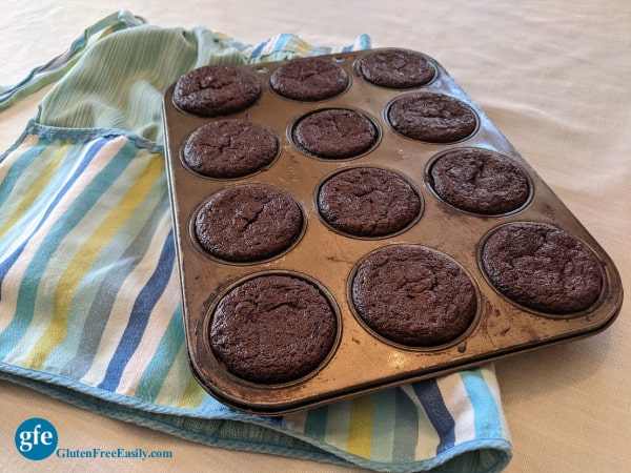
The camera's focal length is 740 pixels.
[INFO] the chocolate muffin at column 272, row 329 depth from viewpoint: 40.9 centimetres
[INFO] distance between the muffin tin at column 347, row 251 and the chocolate muffin at column 272, row 329: 7.4 centimetres
[INFO] shallower of the muffin tin at column 347, row 251 and the spot at column 380, row 383: The spot at column 380, row 383
[INFO] viewer distance to the spot at column 365, row 132: 53.6 centimetres
[INFO] range the spot at column 365, row 132 to the spot at column 165, row 338: 21.1 centimetres
[INFO] the spot at column 255, row 365 depth estimate: 39.0 centimetres
[INFO] the spot at column 165, row 338 distance from lens: 42.8 centimetres
